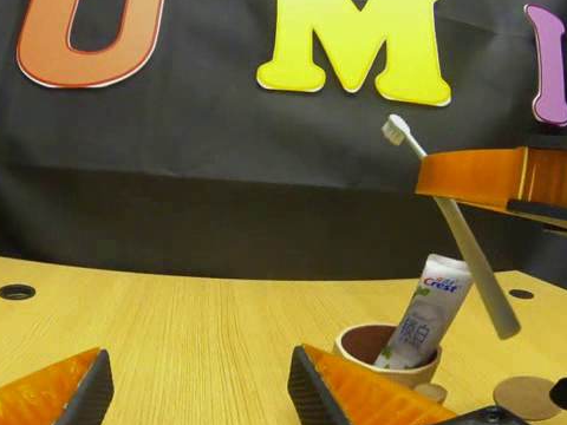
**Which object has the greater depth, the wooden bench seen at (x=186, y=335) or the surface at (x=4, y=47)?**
The surface at (x=4, y=47).

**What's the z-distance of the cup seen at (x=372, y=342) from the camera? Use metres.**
0.273 m.

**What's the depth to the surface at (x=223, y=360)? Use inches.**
12.9 in.

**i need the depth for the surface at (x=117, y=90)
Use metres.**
0.515 m.

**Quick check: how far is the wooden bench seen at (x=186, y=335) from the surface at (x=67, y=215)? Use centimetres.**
31.5 cm.

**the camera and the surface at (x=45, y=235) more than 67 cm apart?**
No.

